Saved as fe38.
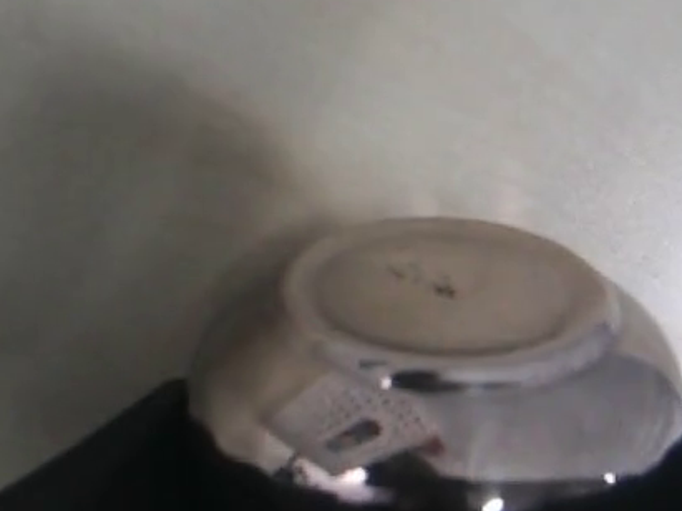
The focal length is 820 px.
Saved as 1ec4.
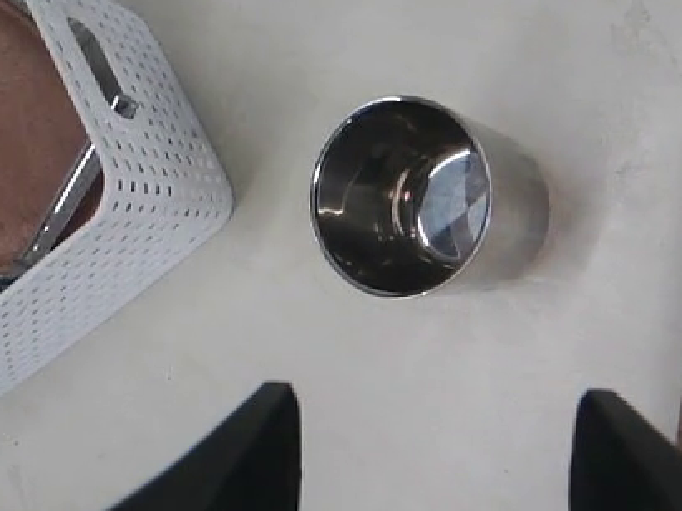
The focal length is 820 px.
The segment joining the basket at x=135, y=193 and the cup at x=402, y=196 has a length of 4.3 in.
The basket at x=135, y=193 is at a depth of 13.6 in.
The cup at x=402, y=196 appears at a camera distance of 12.6 in.
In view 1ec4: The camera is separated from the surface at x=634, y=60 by 12.1 in.
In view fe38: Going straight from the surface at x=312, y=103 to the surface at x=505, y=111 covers 1.5 in.
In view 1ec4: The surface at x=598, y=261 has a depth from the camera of 12.3 in.
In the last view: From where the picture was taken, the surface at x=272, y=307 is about 15.2 in away.
